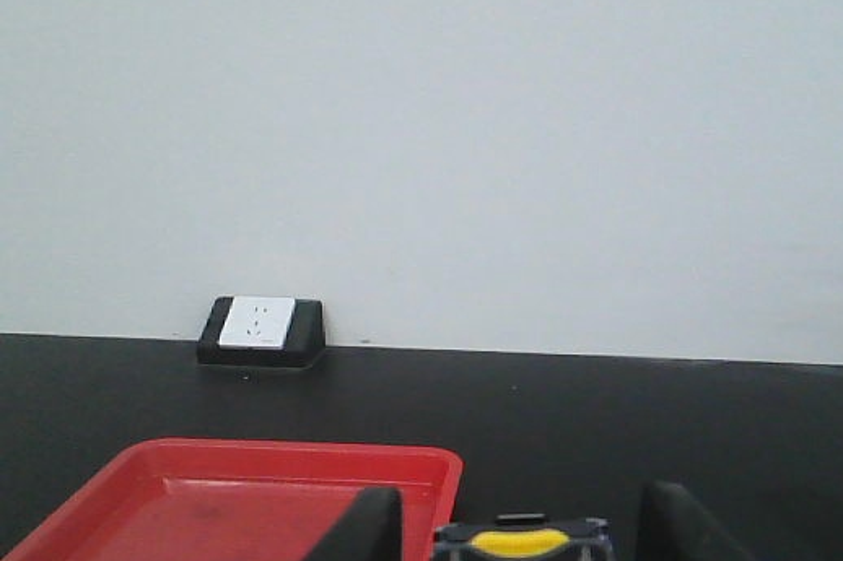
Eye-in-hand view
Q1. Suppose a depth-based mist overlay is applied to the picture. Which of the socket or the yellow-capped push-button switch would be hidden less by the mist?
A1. The yellow-capped push-button switch.

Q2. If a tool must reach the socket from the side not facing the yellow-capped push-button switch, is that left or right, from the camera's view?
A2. Left.

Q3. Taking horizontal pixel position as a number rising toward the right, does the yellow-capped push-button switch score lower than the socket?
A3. No.

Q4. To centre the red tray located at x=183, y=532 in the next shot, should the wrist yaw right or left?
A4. Left.

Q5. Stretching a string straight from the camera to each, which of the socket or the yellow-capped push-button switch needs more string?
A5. The socket.

